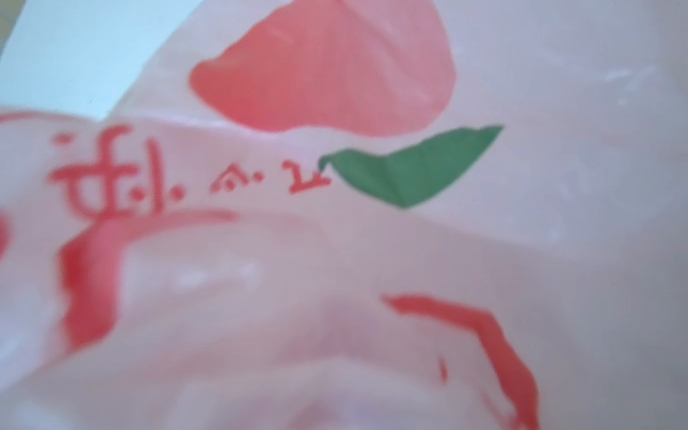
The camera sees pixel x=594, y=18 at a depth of 6.7 inches.
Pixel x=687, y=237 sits 5.6 inches from the camera.
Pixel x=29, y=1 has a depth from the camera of 12.5 inches.
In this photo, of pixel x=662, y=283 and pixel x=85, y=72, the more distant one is pixel x=85, y=72.
